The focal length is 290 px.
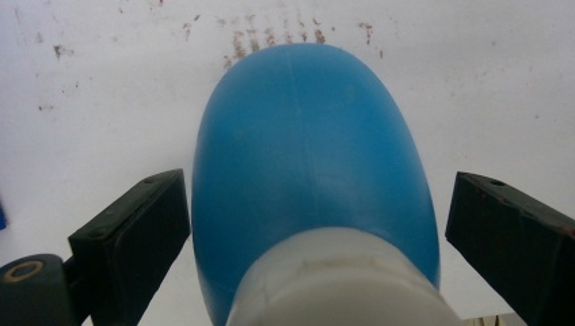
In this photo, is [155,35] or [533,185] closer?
[155,35]

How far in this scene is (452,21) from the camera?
20.4 cm

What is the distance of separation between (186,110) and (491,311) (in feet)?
0.98

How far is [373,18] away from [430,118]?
8.3 centimetres

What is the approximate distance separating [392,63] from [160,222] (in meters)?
0.19

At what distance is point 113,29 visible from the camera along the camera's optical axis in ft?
0.65

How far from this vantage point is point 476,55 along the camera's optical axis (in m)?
0.21

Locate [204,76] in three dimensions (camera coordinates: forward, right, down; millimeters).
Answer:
(207, -58, -61)

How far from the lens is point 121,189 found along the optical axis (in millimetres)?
220

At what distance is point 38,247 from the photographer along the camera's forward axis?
0.23 meters

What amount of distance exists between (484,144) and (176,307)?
0.28 m

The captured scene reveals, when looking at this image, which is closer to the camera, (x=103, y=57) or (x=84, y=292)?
(x=84, y=292)

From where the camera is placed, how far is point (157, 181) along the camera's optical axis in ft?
0.29

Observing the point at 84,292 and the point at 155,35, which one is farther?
the point at 155,35

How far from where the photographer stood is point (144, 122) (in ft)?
0.69

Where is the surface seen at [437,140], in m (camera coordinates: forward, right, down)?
(0.220, 0.114, -0.017)

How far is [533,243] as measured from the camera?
0.07m

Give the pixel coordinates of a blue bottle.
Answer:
[308,163]
